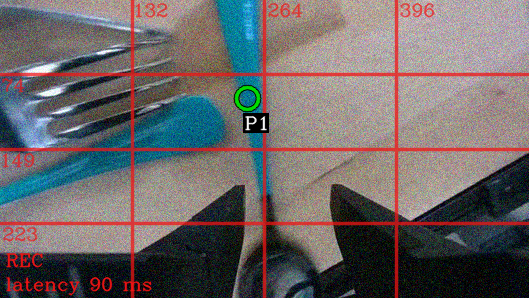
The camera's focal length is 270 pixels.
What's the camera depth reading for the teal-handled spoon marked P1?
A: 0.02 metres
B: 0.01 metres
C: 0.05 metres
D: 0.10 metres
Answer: D
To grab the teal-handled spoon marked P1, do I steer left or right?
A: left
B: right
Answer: A
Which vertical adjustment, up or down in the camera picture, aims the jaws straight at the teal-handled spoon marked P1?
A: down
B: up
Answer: B
